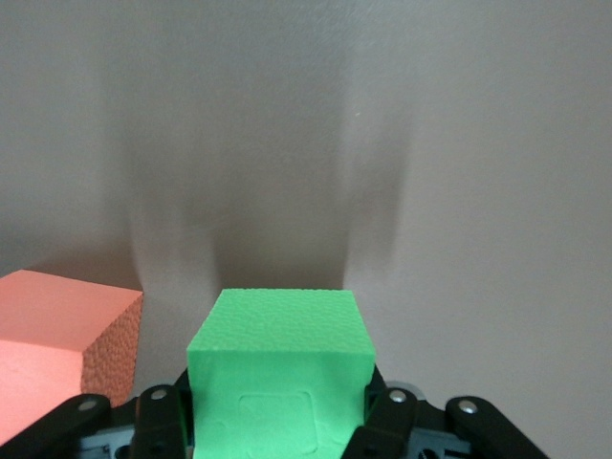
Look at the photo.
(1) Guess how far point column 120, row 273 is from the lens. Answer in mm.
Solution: 190 millimetres
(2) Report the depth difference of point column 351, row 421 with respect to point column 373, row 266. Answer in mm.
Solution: -74 millimetres
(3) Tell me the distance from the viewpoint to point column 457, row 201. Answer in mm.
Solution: 189 millimetres
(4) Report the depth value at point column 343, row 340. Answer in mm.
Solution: 123 millimetres
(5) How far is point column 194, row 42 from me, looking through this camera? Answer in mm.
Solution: 167 millimetres
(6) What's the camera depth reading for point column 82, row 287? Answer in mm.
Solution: 184 millimetres
